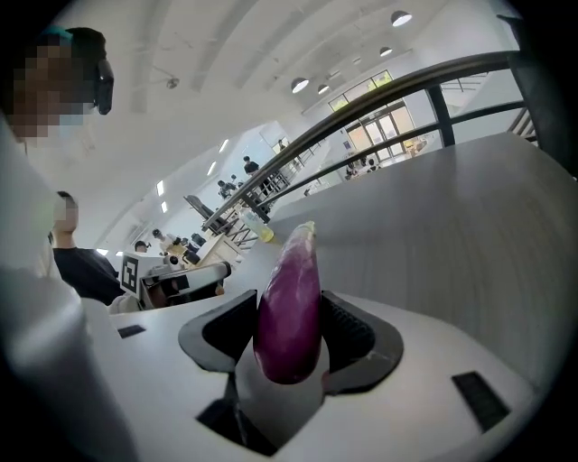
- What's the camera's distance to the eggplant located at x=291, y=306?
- 9 centimeters
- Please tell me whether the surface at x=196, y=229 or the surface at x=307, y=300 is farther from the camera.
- The surface at x=196, y=229
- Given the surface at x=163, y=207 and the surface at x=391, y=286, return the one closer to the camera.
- The surface at x=391, y=286
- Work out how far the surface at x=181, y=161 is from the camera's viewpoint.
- 221 centimeters
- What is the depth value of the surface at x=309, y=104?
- 600 centimeters
